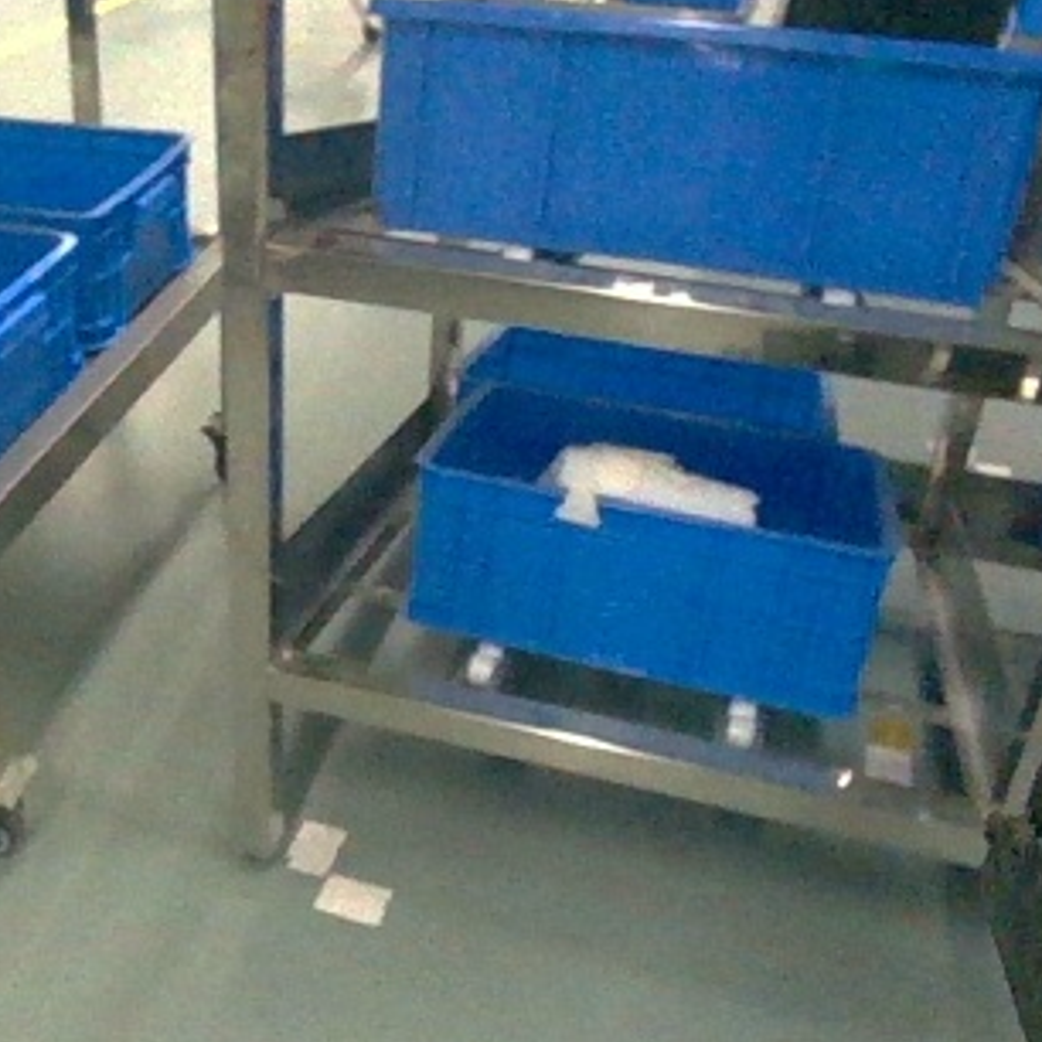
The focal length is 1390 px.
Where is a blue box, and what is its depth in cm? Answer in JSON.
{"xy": [853, 161], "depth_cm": 95.9}
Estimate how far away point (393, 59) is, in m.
1.030
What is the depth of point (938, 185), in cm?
94.8
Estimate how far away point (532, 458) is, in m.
1.514
